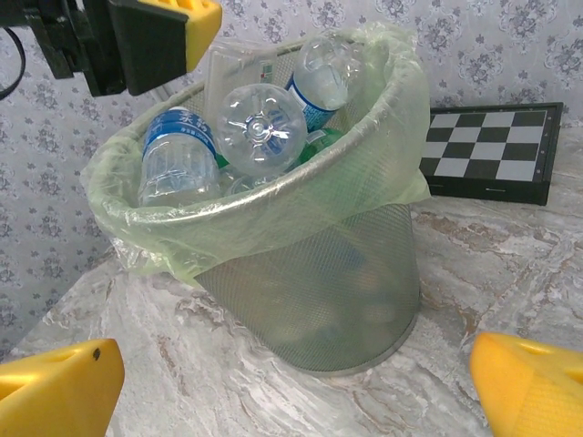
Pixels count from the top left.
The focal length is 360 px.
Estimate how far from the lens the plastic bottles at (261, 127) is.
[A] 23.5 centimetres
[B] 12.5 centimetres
A
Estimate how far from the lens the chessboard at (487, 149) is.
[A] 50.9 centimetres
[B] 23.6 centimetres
A
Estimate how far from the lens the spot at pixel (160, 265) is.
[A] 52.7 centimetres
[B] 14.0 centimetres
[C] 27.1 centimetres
C
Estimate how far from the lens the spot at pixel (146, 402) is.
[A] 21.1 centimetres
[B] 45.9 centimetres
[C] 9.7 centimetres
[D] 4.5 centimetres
B
